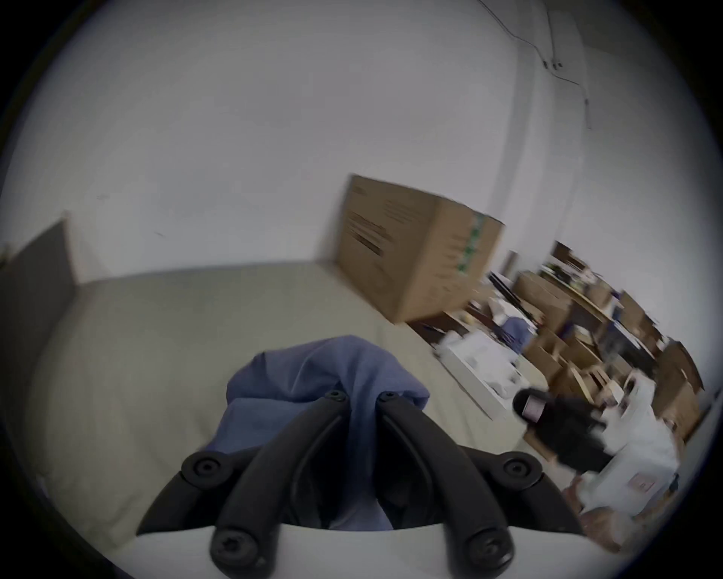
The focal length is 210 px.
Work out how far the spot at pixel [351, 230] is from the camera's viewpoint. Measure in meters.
1.058 meters
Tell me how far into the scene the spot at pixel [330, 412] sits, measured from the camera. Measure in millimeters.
73 millimeters
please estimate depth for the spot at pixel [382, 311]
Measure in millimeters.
869 millimeters
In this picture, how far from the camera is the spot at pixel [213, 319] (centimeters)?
58.0 centimeters
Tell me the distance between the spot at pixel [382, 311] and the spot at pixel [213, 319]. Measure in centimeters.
63.1 centimeters
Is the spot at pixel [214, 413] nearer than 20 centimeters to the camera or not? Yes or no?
no
